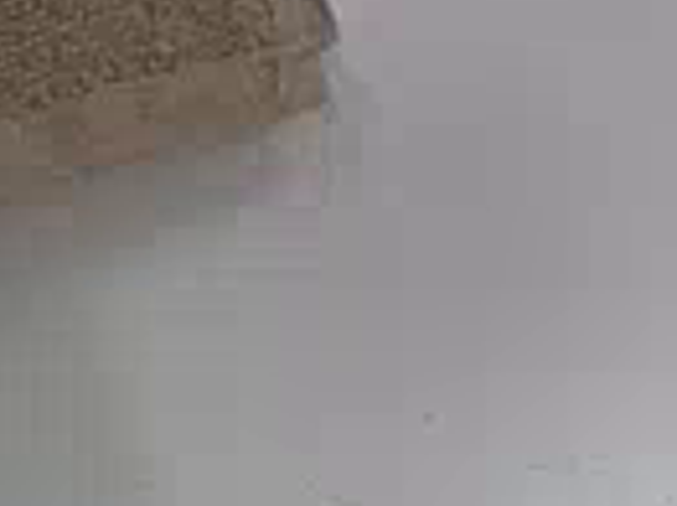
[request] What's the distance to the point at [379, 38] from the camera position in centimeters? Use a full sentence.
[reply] In this image, the depth of the point at [379, 38] is roughly 26.5 cm.
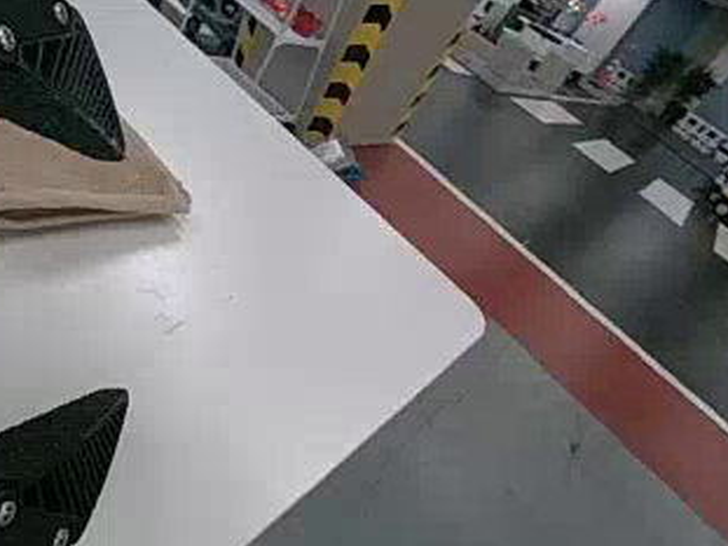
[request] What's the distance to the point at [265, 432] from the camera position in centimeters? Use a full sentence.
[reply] In this image, the depth of the point at [265, 432] is roughly 31.8 cm.
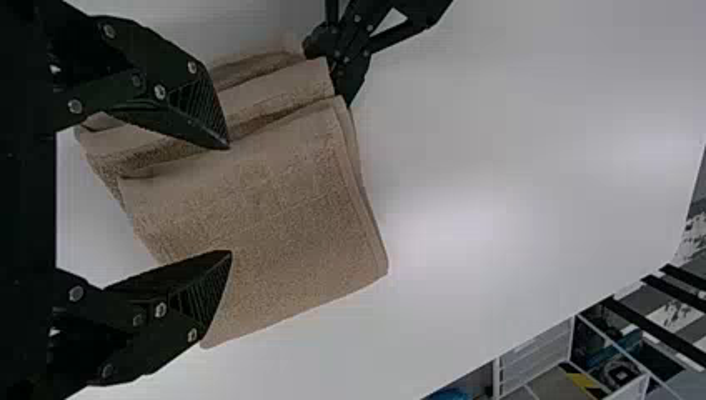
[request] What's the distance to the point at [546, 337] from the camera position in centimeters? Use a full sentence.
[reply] In this image, the depth of the point at [546, 337] is roughly 198.2 cm.
